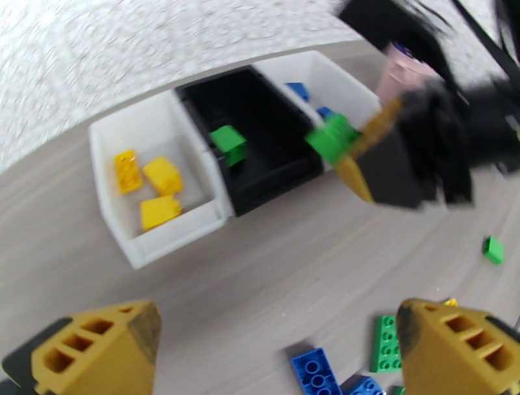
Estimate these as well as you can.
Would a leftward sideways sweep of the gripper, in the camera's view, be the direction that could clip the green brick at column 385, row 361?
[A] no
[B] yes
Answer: A
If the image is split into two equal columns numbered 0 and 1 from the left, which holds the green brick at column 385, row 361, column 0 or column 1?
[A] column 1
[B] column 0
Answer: A
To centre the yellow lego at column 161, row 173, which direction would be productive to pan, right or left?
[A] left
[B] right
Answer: A
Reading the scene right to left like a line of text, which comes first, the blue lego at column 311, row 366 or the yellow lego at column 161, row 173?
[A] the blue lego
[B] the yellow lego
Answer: A
